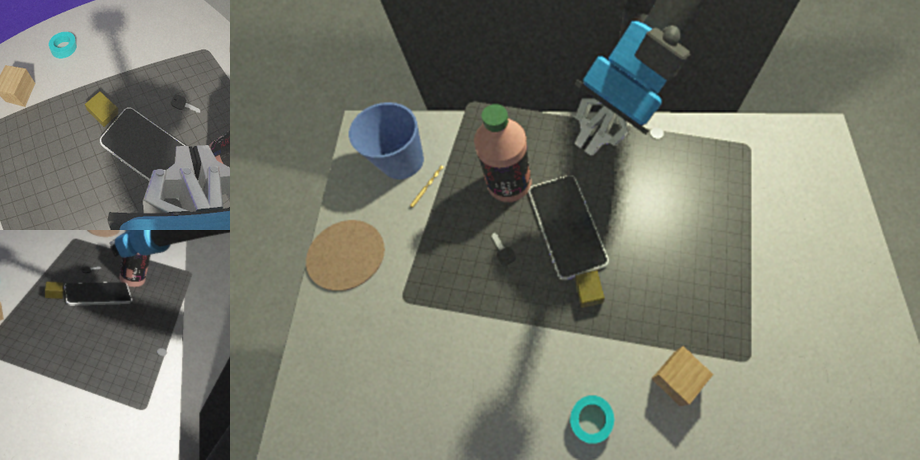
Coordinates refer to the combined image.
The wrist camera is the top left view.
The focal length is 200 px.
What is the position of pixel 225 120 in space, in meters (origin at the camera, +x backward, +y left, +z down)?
(-0.295, -0.183, 0.011)

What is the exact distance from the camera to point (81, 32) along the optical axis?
375 millimetres

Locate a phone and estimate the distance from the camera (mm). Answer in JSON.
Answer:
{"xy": [140, 144], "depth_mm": 277}

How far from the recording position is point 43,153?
11.15 inches

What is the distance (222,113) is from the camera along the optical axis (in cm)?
30.0

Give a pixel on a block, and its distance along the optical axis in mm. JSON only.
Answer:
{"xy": [101, 109], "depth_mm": 281}

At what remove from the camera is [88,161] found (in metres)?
0.278

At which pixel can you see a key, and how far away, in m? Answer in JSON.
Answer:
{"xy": [182, 103], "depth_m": 0.306}

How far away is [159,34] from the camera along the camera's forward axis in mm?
371

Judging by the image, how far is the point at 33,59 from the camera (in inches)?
13.83

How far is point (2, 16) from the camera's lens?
0.451m

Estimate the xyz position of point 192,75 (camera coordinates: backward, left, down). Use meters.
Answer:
(-0.330, -0.137, -0.071)

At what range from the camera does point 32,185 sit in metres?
0.265
